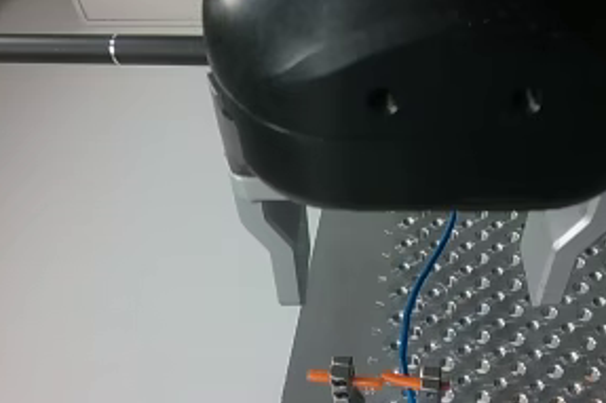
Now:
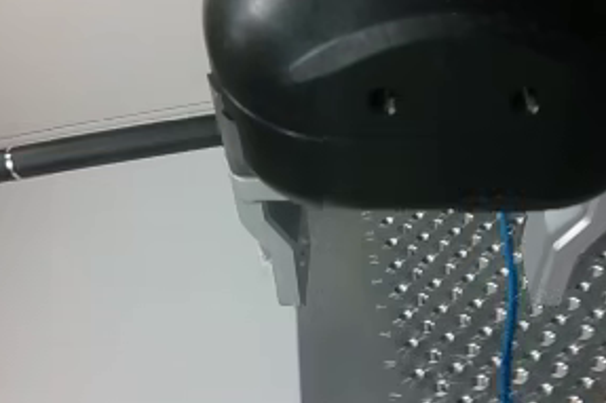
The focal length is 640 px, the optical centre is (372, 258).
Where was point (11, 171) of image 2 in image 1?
[112, 57]
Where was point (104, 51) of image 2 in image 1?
out of view
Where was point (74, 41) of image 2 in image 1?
out of view
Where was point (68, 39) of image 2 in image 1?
out of view
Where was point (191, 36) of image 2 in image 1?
out of view
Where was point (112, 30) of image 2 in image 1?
out of view
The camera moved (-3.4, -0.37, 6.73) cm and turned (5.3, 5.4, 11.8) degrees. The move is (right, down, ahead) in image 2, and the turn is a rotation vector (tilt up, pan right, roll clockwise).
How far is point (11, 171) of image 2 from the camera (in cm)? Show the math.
Match in image 1: (112, 57)
Lens distortion: small
Without the rotation = (112, 57) rotated by (-5.3, -5.4, -11.8) degrees = (14, 177)
Shift in y = 177 - 171 = 6 px, too small to triangulate
Estimated depth ≈ 57.2 cm
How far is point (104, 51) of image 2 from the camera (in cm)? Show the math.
Match in image 1: out of view, so can't triangulate
Estimated depth ≈ 162.0 cm
